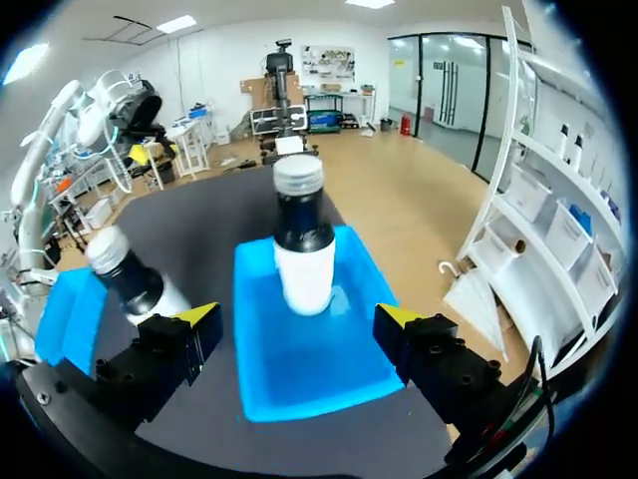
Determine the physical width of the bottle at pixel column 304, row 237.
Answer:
Roughly 5.8 centimeters.
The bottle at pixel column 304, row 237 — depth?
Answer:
It's roughly 19.2 centimeters from the lens.
